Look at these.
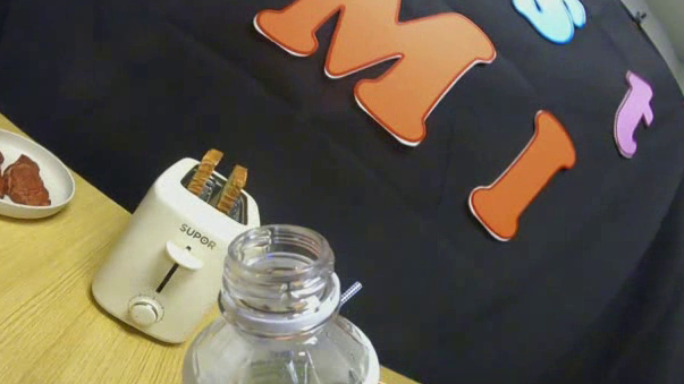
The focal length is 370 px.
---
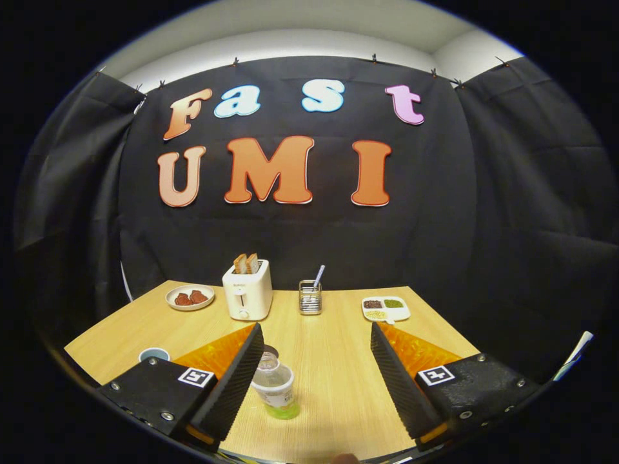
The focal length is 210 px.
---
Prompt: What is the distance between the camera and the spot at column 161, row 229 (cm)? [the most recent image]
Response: roughly 81.8 centimetres

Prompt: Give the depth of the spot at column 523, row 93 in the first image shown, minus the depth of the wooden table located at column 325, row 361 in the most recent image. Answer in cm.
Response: 24.1 centimetres

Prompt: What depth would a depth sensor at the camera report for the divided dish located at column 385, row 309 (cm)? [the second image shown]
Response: roughly 57.3 centimetres

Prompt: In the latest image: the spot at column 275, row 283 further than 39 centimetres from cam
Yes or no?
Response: yes

